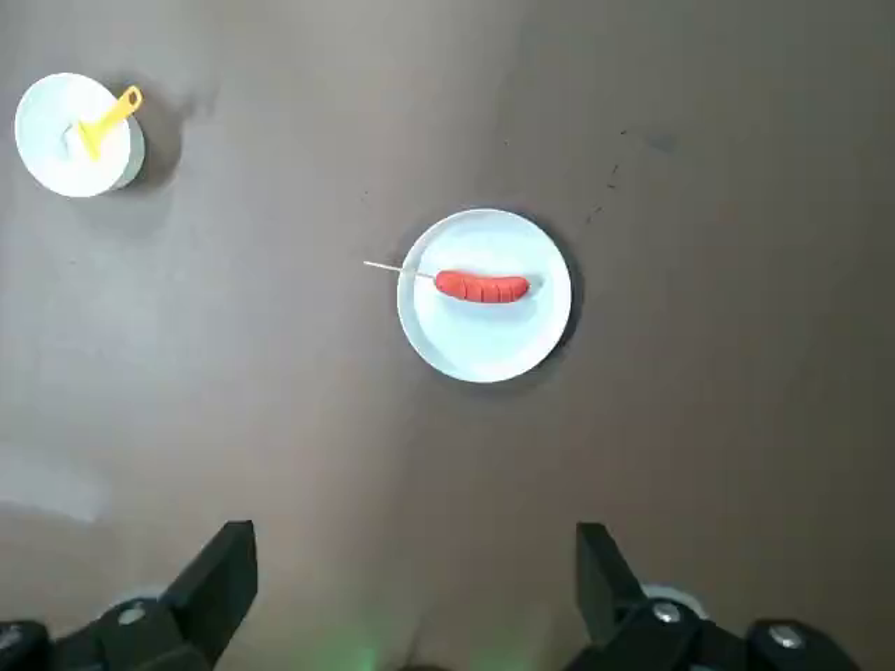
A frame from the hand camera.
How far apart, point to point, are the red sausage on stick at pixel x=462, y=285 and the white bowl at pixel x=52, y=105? 18.1 inches
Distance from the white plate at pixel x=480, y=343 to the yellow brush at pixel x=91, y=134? 18.2 inches
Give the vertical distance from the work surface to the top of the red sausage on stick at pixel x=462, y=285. 1.2 inches
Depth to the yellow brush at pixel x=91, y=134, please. 21.9 inches
